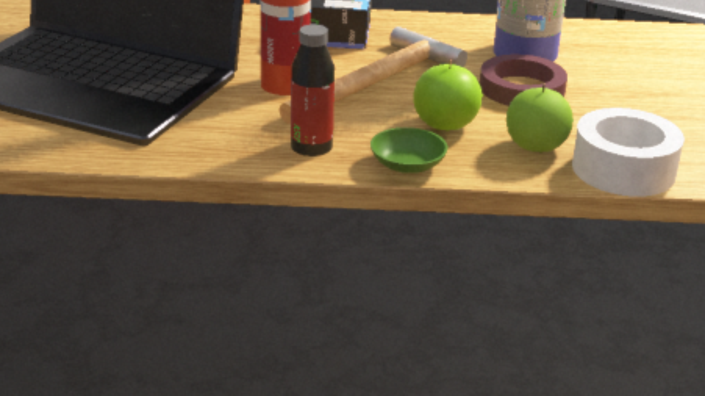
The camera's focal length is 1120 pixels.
The box at (341, 11) appears at a camera distance of 1.5 m.
The camera sees the laptop at (118, 18) at a depth of 1.5 m.
Measured from the camera, the spot at pixel (121, 105) is 1.3 m away.
The distance between the lens and the spot at pixel (504, 75) is 1.4 m.
The segment joining the spot at pixel (319, 38) and the box at (341, 11) has a length of 0.3 m.
The segment joining the spot at pixel (504, 75) and the laptop at (118, 18) has a length of 0.5 m.
Comparing the spot at pixel (216, 227) with the spot at pixel (252, 68), the nearer to the camera is the spot at pixel (252, 68).
